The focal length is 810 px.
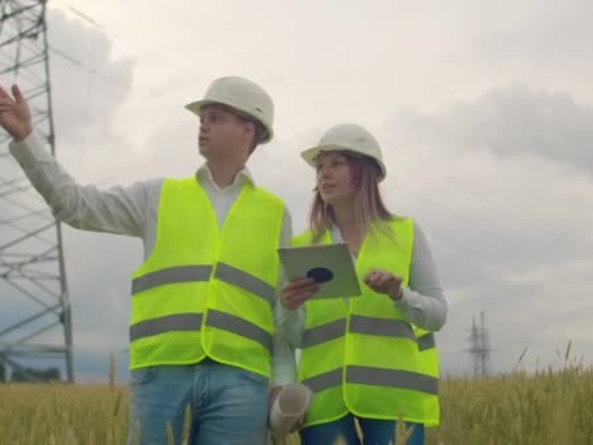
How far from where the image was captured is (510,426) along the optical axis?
3576 millimetres

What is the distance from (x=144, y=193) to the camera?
11.2 ft

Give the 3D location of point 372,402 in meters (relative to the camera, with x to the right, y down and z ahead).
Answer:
(0.31, 0.74, 3.33)

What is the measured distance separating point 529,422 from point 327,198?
1709mm

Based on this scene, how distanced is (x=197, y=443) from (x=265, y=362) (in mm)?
414

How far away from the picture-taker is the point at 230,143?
3.43 metres

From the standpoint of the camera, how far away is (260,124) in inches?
142

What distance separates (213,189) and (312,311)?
707 mm

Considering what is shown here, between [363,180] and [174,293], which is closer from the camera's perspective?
[174,293]

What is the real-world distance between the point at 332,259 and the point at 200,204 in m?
0.63

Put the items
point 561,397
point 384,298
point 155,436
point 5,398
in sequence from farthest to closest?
1. point 5,398
2. point 561,397
3. point 384,298
4. point 155,436

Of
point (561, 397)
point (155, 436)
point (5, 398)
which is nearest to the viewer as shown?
point (155, 436)

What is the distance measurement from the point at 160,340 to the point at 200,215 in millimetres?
537

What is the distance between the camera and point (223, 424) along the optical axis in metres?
2.92

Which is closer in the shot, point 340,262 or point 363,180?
point 340,262

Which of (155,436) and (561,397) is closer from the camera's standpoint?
(155,436)

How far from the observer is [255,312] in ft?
10.6

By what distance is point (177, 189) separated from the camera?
3373 millimetres

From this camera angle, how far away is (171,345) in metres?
3.04

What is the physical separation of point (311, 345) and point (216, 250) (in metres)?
0.68

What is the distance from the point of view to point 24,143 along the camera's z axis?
297 centimetres

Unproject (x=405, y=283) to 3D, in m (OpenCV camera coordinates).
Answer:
(0.48, 0.27, 3.58)

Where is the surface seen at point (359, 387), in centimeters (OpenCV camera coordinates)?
(26, 68, 336)
